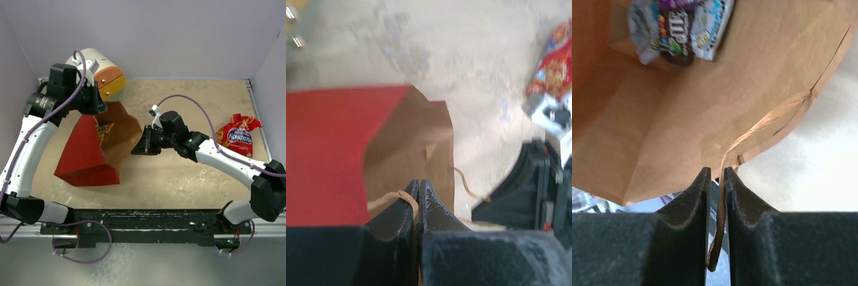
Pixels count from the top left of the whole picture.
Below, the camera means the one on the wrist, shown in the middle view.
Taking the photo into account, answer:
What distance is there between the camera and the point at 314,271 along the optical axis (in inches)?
1.16

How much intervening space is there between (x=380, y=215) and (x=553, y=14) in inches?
29.36

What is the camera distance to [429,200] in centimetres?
10.4

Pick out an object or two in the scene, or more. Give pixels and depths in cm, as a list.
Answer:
- twisted handle [403,195]: 11.1 cm

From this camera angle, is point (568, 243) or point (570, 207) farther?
point (568, 243)

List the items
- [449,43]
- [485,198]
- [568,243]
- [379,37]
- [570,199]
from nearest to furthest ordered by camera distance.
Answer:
[570,199]
[485,198]
[379,37]
[449,43]
[568,243]

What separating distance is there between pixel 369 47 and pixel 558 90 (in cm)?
44.3

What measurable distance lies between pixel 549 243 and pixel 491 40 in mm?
591

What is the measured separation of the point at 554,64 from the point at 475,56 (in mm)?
187

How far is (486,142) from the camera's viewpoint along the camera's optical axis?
1.741 ft

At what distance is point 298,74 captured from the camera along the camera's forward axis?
1.329 feet

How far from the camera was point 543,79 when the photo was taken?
54.8cm

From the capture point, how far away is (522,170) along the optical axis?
0.267 meters

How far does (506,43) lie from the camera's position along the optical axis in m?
0.562

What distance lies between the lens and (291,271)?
1.16 inches

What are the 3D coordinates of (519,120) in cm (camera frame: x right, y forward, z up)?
(22.4, 56.6, 5.7)

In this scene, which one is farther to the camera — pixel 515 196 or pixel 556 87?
pixel 556 87

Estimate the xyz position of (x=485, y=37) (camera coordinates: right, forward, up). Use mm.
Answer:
(134, 542, 249)
